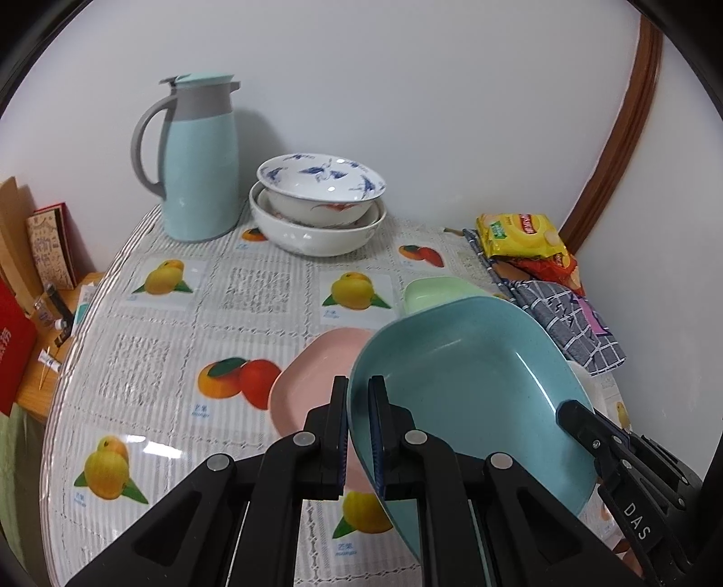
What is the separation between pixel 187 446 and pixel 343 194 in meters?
0.404

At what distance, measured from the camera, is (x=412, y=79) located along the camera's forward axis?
0.326 meters

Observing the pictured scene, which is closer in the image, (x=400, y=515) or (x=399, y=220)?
(x=400, y=515)

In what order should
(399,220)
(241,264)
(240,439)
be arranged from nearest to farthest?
(240,439)
(241,264)
(399,220)

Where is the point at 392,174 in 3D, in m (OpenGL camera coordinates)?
(0.066, 0.256, -0.462)

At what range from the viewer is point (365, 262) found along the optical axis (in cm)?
39.0

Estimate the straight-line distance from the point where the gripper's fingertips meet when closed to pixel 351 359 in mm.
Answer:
139

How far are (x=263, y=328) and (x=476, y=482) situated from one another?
257 millimetres

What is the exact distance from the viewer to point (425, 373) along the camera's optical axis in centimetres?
14.4

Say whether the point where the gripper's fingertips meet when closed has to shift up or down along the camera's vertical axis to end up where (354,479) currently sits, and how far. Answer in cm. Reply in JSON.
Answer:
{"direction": "down", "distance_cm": 9.7}

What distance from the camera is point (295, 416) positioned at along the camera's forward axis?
227mm

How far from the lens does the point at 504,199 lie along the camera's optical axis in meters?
0.522

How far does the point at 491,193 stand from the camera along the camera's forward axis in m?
0.509

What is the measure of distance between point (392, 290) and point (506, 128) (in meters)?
0.415

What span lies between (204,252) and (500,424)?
1.253ft

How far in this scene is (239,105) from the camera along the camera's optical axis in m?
0.320

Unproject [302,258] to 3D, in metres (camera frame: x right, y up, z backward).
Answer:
(-0.074, 0.076, -0.372)

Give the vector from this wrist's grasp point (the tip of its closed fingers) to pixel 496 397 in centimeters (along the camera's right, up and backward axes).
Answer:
(8.3, -1.4, -1.5)

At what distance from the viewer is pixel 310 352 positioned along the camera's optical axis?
0.253 m

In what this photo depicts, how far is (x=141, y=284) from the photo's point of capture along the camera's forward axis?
27.2 cm

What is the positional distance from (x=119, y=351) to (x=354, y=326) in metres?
0.269

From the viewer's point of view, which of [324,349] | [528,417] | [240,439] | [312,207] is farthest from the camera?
[312,207]

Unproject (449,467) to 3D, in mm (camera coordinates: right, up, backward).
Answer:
(25, -42, -65)

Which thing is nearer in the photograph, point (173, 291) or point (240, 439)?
point (240, 439)

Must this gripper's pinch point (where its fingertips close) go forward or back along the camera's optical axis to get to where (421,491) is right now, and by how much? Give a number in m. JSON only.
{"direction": "back", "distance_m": 0.067}

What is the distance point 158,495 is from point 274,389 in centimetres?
14.7
